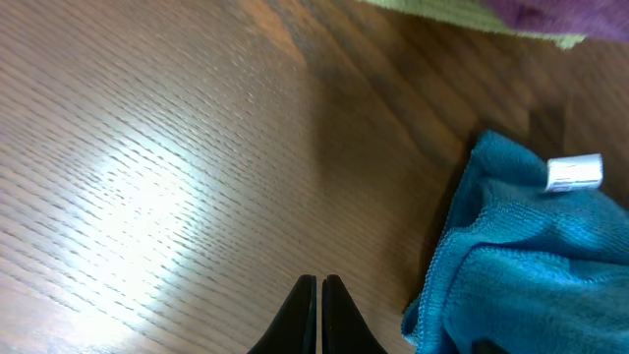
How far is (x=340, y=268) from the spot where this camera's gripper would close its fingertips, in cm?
10.2

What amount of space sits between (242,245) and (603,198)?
18.7 cm

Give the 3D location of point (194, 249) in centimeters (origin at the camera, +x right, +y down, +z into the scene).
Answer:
(-6.9, 4.0, 17.7)

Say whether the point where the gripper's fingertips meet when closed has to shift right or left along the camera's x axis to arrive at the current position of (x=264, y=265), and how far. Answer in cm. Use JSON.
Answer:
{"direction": "left", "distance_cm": 3.0}

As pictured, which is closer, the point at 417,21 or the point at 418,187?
the point at 417,21

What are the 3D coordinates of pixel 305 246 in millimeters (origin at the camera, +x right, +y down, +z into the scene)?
(-7, 40, 186)

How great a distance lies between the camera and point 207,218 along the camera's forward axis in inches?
6.85

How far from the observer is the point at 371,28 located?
0.161 meters

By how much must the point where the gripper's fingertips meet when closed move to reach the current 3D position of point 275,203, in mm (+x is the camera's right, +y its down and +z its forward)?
(-22, -20, 82)

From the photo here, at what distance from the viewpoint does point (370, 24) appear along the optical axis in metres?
0.160

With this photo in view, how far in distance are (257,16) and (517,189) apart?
15.4 centimetres

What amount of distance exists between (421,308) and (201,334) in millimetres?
130

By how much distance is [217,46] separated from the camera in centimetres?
15.3

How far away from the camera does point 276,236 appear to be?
0.598 feet

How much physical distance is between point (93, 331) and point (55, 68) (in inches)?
5.66

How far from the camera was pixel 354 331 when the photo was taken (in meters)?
0.061

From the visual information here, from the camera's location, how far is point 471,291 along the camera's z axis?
16.8 cm

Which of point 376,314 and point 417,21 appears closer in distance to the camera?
point 417,21

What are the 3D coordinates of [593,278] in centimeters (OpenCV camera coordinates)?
(13.5, 4.9, 15.4)

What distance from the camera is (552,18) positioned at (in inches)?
5.17

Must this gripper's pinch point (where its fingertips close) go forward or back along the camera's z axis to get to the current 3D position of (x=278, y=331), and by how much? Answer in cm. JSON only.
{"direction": "back", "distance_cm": 3.4}

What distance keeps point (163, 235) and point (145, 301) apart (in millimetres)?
43

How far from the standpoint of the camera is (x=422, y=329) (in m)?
0.175

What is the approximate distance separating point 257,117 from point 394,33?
8.3 cm
